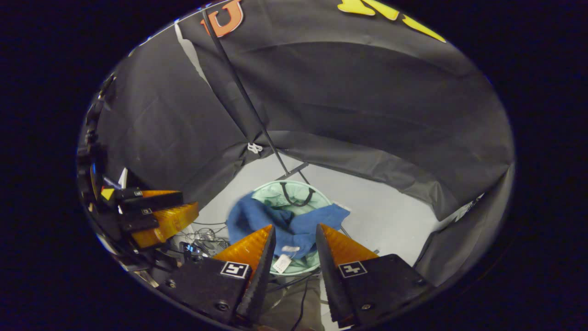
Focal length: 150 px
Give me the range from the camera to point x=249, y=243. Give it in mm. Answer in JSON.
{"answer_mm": 104}
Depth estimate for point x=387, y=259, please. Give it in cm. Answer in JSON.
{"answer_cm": 6.4}
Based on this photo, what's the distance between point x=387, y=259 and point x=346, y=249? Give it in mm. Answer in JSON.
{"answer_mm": 35}
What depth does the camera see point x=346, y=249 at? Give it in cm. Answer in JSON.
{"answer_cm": 9.2}
